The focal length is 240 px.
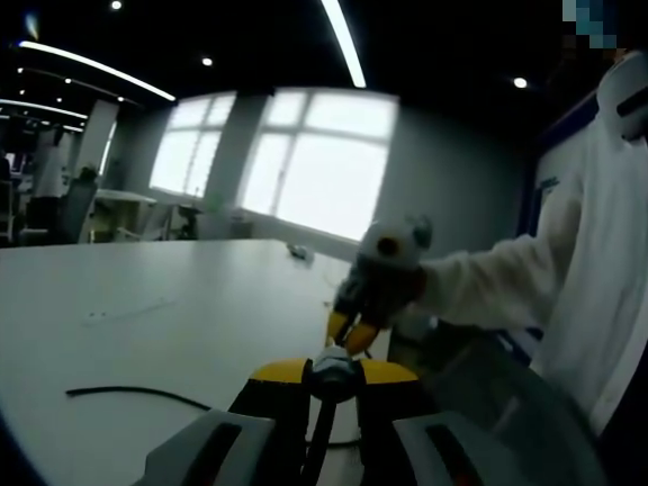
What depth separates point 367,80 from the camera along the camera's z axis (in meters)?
2.270

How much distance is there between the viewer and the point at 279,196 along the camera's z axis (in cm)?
268.1

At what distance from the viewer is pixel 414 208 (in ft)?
7.266

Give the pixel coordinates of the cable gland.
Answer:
[332, 374]

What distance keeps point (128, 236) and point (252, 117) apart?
83.14 inches

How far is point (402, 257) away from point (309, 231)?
2336 mm

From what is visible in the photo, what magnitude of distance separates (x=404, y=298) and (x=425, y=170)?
224.9 cm

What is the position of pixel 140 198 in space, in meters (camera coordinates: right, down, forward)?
(-2.557, -0.641, 2.546)

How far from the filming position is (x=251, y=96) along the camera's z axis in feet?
8.905

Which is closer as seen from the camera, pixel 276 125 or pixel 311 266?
pixel 311 266

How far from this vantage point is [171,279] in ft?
2.227

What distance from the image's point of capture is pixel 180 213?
8.586 feet

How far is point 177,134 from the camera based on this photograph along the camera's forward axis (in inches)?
123.59

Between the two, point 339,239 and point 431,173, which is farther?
point 339,239

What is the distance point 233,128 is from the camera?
110.06 inches

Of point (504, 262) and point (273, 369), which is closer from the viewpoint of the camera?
point (273, 369)

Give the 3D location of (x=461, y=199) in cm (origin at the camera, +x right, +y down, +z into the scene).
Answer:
(136.4, -44.3, 206.3)

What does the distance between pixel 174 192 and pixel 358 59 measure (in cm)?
312.6
